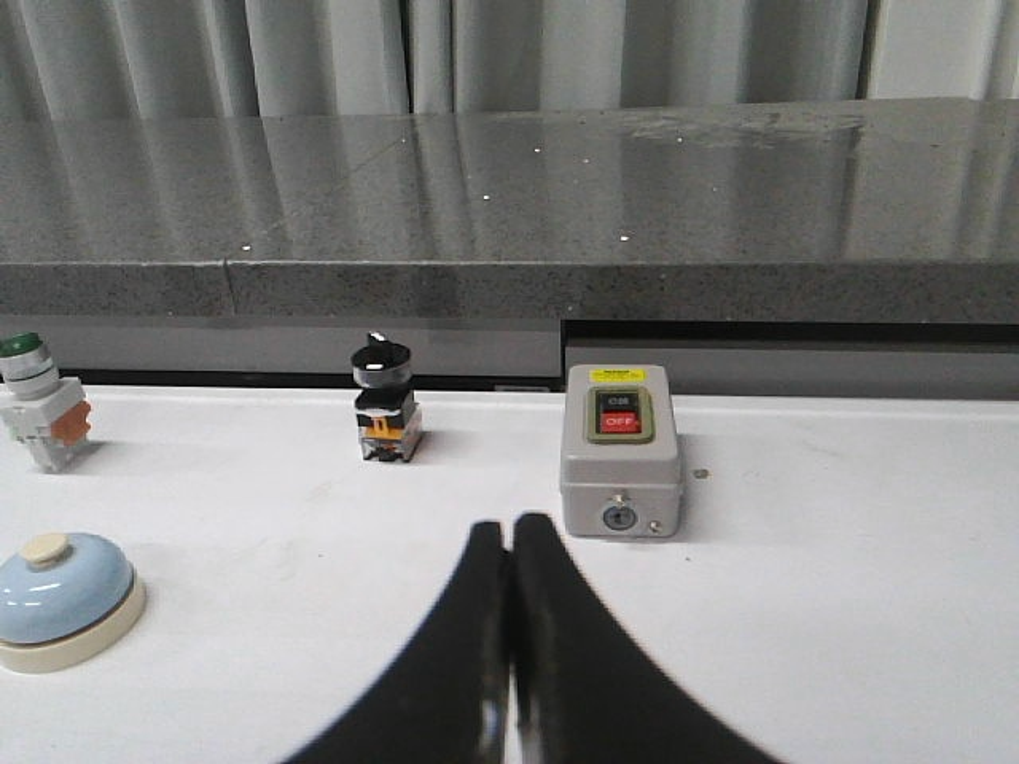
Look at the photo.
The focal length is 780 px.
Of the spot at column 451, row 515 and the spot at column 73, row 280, the spot at column 451, row 515 is lower.
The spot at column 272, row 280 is 8 cm above the work surface.
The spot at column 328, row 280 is 8 cm above the work surface.
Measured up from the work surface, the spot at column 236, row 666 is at 0 cm.
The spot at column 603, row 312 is 6 cm above the work surface.
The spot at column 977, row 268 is 9 cm above the work surface.
